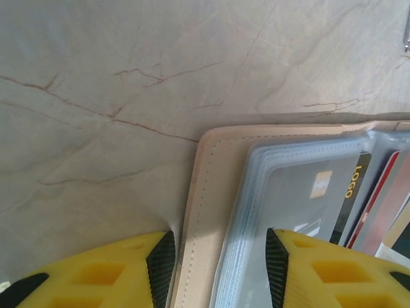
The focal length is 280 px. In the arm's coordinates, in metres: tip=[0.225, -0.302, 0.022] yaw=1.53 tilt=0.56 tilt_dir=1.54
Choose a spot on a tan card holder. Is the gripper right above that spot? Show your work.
Tan card holder: at (206, 200)
Where the gripper would land: (214, 238)
Error right in the picture ≈ -0.003 m
Error up in the picture ≈ 0.015 m
Picture right, in the arm's axes = (cos(yaw), sin(yaw)) = (cos(1.53), sin(1.53)) = (0.041, 0.999)
Picture up, in the arm's axes = (-sin(yaw), cos(yaw)) = (-0.999, 0.041)
Move = error right × picture right + error up × picture up = -0.003 × (0.041, 0.999) + 0.015 × (-0.999, 0.041) = (-0.015, -0.002) m
New position = tip + move = (0.225, -0.302) + (-0.015, -0.002) = (0.210, -0.304) m
Distance to move = √((-0.015)² + (-0.002)²) = 0.015 m
Lined up (within 0.02 m)? 0.015 < 0.02, so yes
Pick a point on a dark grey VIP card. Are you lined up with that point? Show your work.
Dark grey VIP card: at (307, 200)
Where the gripper would land: (214, 238)
Error right in the picture ≈ 0.035 m
Error up in the picture ≈ 0.004 m
Picture right, in the arm's axes = (cos(yaw), sin(yaw)) = (cos(1.53), sin(1.53)) = (0.041, 0.999)
Picture up, in the arm's axes = (-sin(yaw), cos(yaw)) = (-0.999, 0.041)
Move = error right × picture right + error up × picture up = 0.035 × (0.041, 0.999) + 0.004 × (-0.999, 0.041) = (-0.003, 0.035) m
New position = tip + move = (0.225, -0.302) + (-0.003, 0.035) = (0.222, -0.267) m
Distance to move = √((-0.003)² + 0.035²) = 0.035 m
Lined up (within 0.02 m)? 0.035 ≥ 0.02, so no
